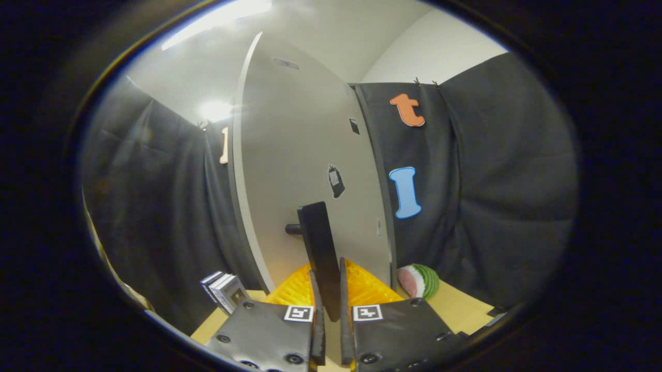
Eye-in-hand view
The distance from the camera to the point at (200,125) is 82 centimetres.
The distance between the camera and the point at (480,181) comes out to 73 centimetres.
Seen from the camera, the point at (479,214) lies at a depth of 74 centimetres.
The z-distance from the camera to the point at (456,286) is 87 centimetres.
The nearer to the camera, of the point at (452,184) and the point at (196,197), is the point at (196,197).
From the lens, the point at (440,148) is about 88 centimetres away.
